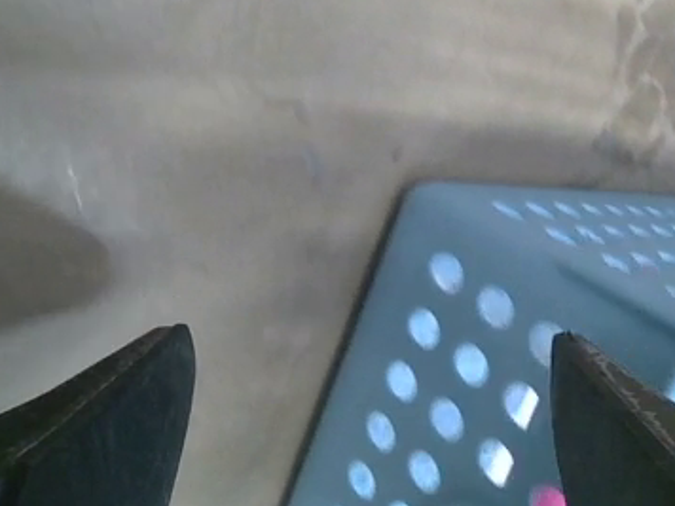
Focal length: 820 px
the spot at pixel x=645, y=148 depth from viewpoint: 28.2 cm
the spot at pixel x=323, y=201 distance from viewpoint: 18.5 cm
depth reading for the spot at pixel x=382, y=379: 20.2 cm
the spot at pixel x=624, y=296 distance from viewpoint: 15.6 cm
